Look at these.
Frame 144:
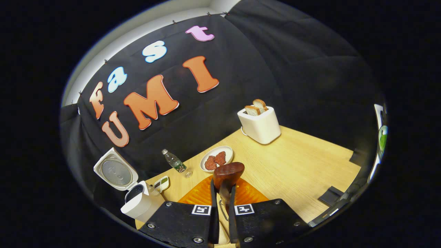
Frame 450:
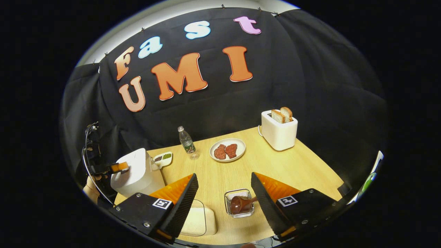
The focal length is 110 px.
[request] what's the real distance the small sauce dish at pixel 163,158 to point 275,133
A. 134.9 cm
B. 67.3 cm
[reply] B
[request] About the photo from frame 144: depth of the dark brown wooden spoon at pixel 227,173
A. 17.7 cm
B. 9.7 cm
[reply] B
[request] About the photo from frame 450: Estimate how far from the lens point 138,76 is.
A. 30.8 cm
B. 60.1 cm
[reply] B
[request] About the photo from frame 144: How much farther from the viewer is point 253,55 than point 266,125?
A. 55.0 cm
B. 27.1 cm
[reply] B
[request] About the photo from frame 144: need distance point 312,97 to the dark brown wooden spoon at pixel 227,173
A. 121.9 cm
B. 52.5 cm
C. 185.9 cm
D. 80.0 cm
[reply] D
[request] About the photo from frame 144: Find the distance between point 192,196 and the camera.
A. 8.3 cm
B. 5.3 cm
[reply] A
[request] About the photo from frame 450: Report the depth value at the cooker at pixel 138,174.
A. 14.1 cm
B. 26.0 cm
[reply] B
